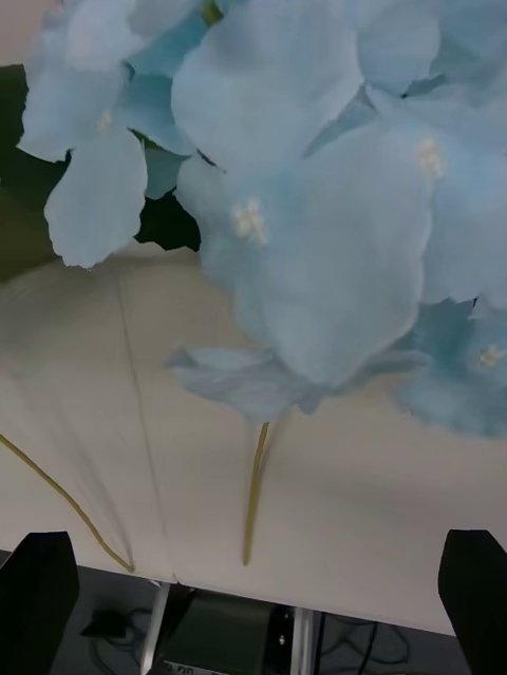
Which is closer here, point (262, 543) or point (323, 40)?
point (323, 40)

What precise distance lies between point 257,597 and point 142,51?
0.933ft

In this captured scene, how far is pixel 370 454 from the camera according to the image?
0.641 ft

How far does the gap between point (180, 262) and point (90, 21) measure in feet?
0.348

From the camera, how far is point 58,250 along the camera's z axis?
3.72 inches

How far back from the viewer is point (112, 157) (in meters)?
0.083

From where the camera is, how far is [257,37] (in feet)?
0.211

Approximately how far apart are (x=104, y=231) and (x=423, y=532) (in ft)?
0.678

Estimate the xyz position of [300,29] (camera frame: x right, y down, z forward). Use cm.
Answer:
(0.8, -4.7, 6.2)

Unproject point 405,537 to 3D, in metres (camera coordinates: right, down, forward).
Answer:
(0.080, 0.102, 0.211)

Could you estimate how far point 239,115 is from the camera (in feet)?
0.221

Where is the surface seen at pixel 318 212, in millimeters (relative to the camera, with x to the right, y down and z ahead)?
(10, -19, 62)

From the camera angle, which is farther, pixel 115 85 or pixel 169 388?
pixel 169 388

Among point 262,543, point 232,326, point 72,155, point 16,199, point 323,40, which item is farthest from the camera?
point 262,543

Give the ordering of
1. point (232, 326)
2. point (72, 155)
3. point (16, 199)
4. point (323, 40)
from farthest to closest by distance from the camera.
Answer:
point (232, 326), point (16, 199), point (72, 155), point (323, 40)

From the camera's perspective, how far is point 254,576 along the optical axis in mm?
251

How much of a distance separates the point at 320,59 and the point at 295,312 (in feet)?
0.125

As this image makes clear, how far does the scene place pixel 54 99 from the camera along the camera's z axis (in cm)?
9.3

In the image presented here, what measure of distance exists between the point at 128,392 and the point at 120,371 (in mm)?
13

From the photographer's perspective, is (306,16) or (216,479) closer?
(306,16)

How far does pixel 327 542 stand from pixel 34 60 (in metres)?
0.238

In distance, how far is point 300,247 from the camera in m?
0.064

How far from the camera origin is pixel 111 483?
0.808ft
